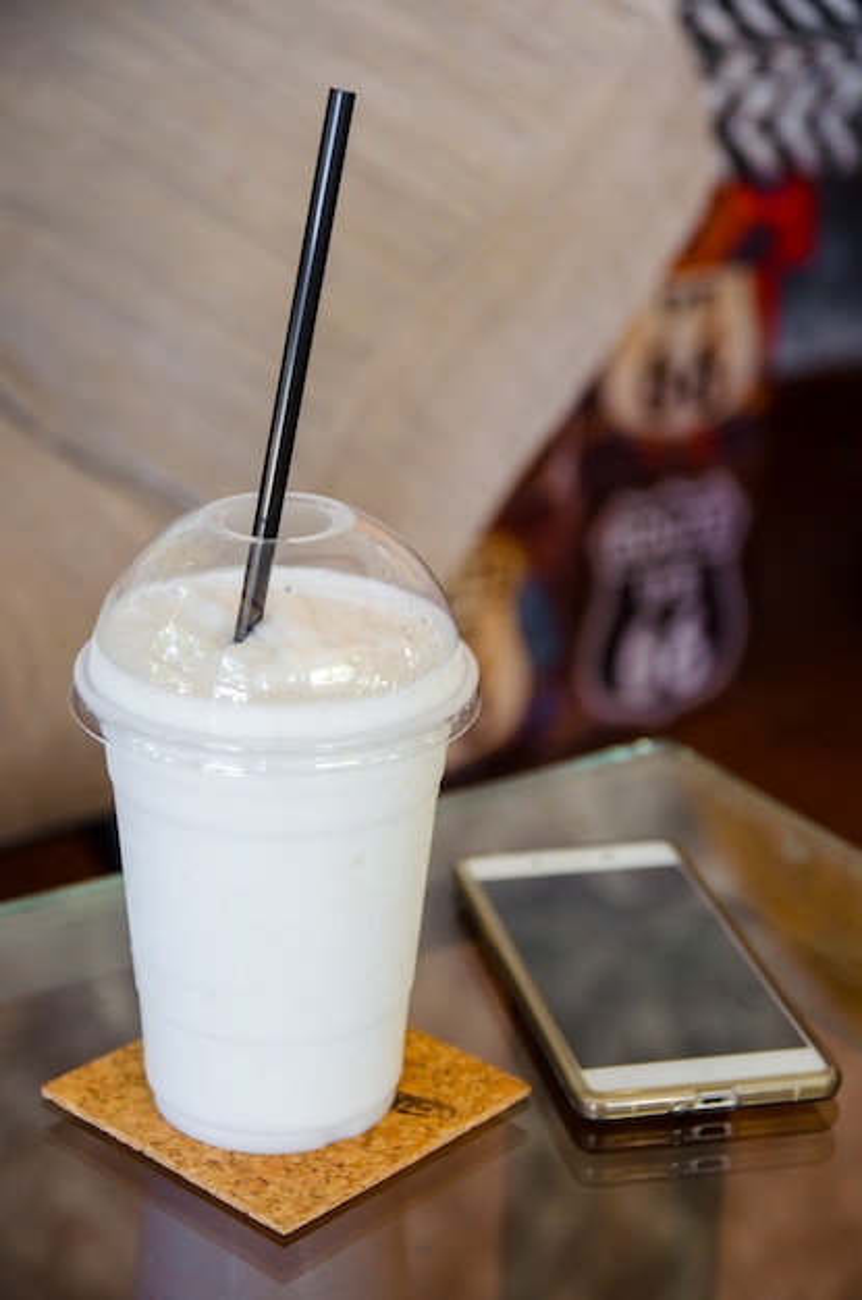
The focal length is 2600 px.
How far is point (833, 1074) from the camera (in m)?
0.718
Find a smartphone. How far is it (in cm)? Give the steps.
Location: (638, 985)
Opposite edges: (476, 856), (825, 1097)
Size in pixels = √((825 - 476)² + (1097 - 856)²) = 424 px
Real size ≈ 12.5 cm
Depth = focal length × real size / size in pixels = 2600 × 12.5 / 424 = 76.7 cm
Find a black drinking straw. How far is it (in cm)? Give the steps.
Location: (295, 360)
Opposite edges: (241, 638), (341, 90)
Size in pixels = √((341 - 241)² + (638 - 90)²) = 557 px
Real size ≈ 13.6 cm
Depth = focal length × real size / size in pixels = 2600 × 13.6 / 557 = 63.5 cm
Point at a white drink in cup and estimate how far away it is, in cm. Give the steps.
Location: (275, 810)
Opposite edges: (268, 1147), (287, 499)
Size in pixels = √((287 - 268)² + (1147 - 499)²) = 648 px
Real size ≈ 16.1 cm
Depth = focal length × real size / size in pixels = 2600 × 16.1 / 648 = 64.6 cm
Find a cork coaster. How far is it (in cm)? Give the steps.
Location: (308, 1176)
Opposite edges: (50, 1101), (528, 1093)
Size in pixels = √((528 - 50)² + (1101 - 1093)²) = 478 px
Real size ≈ 12.6 cm
Depth = focal length × real size / size in pixels = 2600 × 12.6 / 478 = 68.5 cm
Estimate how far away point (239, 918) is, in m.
0.640
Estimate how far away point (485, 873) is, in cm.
82.4
